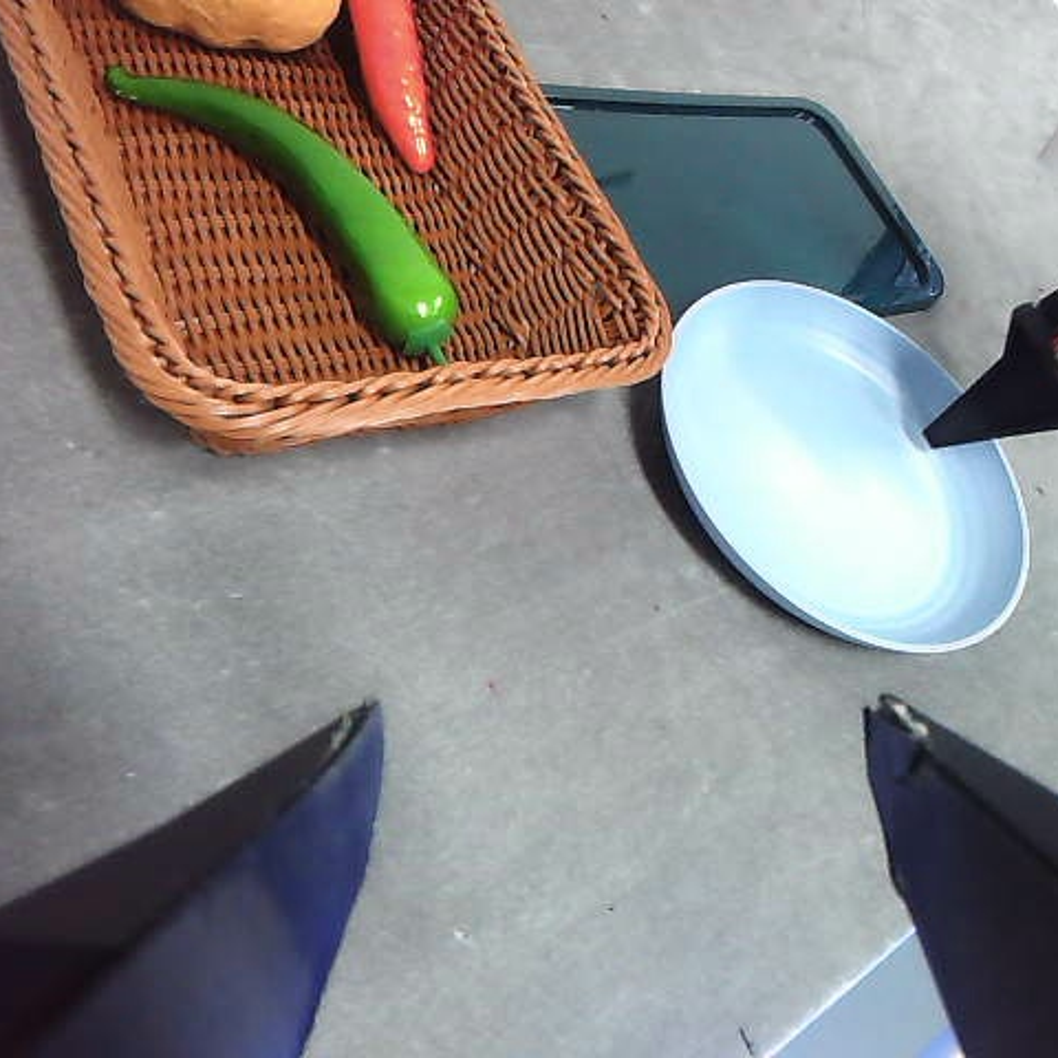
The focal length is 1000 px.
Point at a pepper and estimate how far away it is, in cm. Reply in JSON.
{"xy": [300, 186], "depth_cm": 37.8}
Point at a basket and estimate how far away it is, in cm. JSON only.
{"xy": [571, 265], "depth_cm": 40.2}
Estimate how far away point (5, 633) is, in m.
0.285
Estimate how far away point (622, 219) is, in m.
0.500
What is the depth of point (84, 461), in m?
0.320
